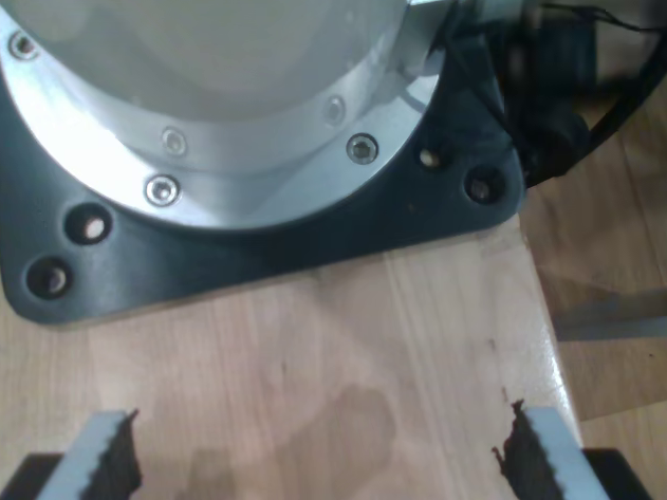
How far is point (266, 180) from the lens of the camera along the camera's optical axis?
17.2 centimetres

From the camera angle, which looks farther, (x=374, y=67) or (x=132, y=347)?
(x=132, y=347)

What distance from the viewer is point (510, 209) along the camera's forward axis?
188 mm

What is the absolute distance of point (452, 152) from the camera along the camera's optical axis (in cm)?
18.9

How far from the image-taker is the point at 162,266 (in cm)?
17.8

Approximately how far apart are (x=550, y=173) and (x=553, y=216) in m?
0.771

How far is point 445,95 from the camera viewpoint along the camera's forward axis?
191mm

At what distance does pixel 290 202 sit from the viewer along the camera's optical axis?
0.172 meters

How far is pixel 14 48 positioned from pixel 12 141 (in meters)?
0.025

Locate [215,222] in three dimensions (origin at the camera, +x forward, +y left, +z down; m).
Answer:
(0.170, 0.031, -0.007)

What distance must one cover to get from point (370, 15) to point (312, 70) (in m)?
0.015

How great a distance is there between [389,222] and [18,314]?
103 millimetres

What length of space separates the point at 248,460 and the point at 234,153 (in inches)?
3.24

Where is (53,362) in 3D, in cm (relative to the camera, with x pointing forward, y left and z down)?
(17.5, 7.5, 3.0)

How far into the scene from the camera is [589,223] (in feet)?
3.055

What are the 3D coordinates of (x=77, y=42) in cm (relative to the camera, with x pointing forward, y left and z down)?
(10.9, 4.3, -3.5)

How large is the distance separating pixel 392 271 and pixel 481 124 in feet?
0.167

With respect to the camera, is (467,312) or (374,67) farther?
(467,312)

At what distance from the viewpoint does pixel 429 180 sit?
187mm

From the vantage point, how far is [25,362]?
0.175 metres

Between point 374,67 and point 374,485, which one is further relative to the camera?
point 374,485
